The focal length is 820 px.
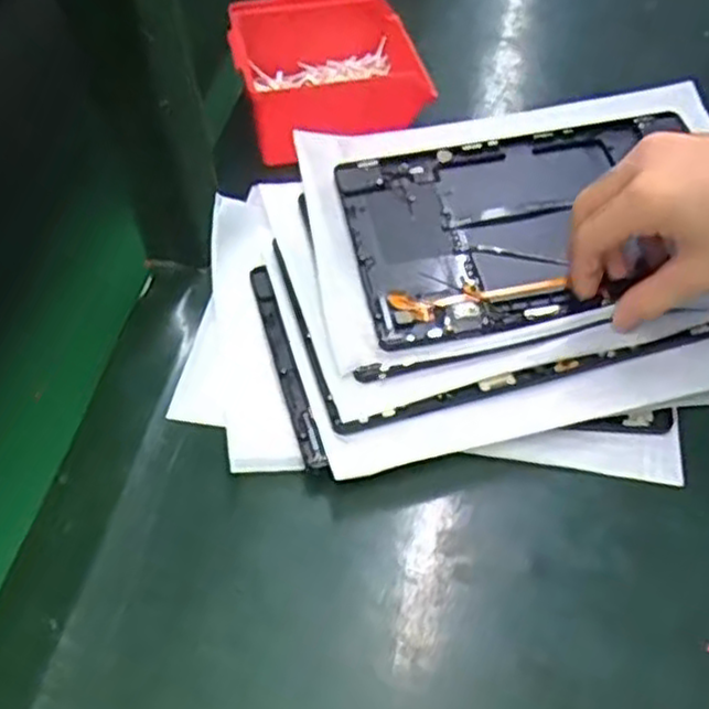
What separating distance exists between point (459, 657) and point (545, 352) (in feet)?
0.56

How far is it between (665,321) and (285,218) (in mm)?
240

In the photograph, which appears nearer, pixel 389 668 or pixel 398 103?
pixel 389 668

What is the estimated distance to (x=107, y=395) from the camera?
1.552 ft

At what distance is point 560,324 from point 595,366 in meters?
0.03

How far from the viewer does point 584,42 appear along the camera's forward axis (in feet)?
2.48

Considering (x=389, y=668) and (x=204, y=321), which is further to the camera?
(x=204, y=321)

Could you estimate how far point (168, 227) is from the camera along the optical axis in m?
0.51

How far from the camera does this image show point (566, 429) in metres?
0.44

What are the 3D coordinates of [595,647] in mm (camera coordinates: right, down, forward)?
(112, 136, 377)

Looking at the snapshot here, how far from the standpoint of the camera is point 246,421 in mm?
458

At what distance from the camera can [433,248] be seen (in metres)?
0.50

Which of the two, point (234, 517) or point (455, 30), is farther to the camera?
point (455, 30)

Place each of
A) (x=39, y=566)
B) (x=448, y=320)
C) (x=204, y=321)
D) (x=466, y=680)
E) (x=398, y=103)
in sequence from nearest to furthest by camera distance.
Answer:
(x=466, y=680) → (x=39, y=566) → (x=448, y=320) → (x=204, y=321) → (x=398, y=103)

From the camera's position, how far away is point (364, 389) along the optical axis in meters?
0.44

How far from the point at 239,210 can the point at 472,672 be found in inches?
12.65

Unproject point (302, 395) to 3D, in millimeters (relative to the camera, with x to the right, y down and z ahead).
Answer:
(-29, 23, 457)

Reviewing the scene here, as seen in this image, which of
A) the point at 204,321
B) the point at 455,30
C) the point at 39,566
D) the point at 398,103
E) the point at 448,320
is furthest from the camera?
the point at 455,30

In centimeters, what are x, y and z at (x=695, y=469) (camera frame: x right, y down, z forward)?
(18.2, 6.1, 43.7)

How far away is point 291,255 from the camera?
1.674ft

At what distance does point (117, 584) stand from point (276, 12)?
43.8cm

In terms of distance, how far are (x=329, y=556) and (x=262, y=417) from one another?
90 millimetres

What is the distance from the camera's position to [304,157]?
1.781 ft
